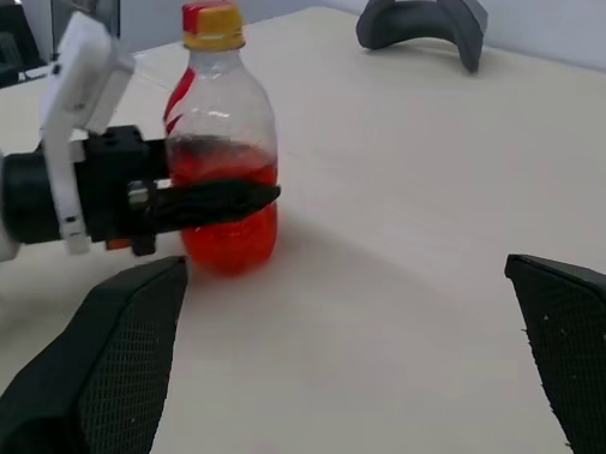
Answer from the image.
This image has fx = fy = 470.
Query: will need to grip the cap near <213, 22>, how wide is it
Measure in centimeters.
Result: I'd put it at 2.9 centimeters.
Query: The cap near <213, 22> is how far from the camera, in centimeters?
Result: The depth is 23.1 centimeters.
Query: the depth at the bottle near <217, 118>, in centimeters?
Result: About 24.8 centimeters from the camera.
